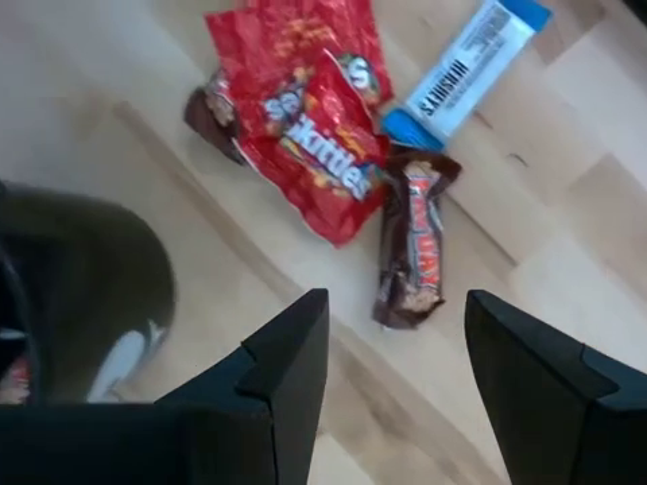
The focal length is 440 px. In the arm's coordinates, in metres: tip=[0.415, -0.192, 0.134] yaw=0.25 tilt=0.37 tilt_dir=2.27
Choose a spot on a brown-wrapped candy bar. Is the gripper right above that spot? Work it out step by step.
Brown-wrapped candy bar: at (421, 170)
Going straight down, the gripper lands at: (426, 271)
Error right in the image: about -0.004 m
Error up in the image: about 0.050 m
Image right, in the arm's axes = (cos(yaw), sin(yaw)) = (cos(0.25), sin(0.25)) = (0.969, 0.247)
Image up, in the arm's axes = (-sin(yaw), cos(yaw)) = (-0.247, 0.969)
Move = error right * image right + error up * image up = -0.004 * (0.969, 0.247) + 0.050 * (-0.247, 0.969) = (-0.016, 0.047) m
Goal = tip + move = (0.415, -0.192) + (-0.016, 0.047) = (0.399, -0.145) m
Distance to move = sqrt((-0.016)^2 + 0.047^2) = 0.050 m
Lined up (within 0.02 m)? 0.050 >= 0.02, so no
